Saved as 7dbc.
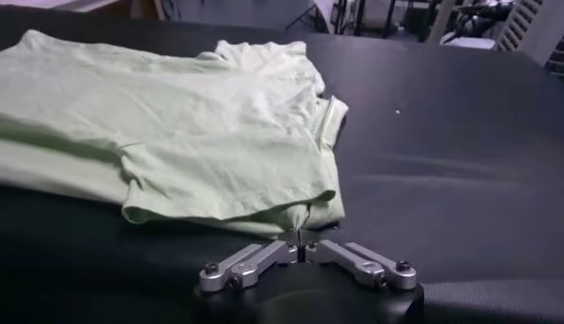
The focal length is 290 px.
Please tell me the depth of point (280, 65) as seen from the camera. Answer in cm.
47 centimetres.
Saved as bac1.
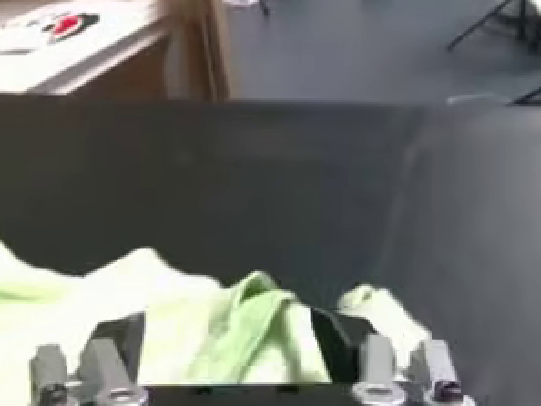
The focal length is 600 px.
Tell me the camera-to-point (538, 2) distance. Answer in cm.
279 centimetres.
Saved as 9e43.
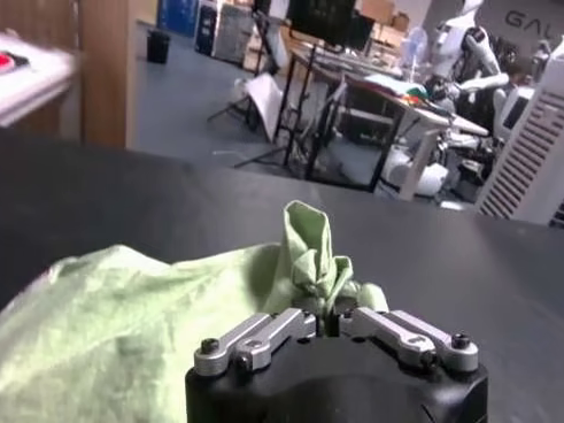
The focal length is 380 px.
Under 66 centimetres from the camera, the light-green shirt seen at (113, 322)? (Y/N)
Y.
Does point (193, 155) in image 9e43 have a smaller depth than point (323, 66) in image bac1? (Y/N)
Y.
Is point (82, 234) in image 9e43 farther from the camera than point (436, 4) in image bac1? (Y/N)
N.
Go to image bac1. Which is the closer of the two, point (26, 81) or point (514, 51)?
Point (26, 81).
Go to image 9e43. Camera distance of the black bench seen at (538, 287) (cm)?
52 centimetres.
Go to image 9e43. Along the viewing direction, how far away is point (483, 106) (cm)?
261 centimetres.
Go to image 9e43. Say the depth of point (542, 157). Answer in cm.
126 centimetres.
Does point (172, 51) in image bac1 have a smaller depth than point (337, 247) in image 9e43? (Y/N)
N.
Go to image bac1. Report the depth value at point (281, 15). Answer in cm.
425 centimetres.
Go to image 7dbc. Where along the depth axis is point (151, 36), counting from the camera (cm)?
59 centimetres.
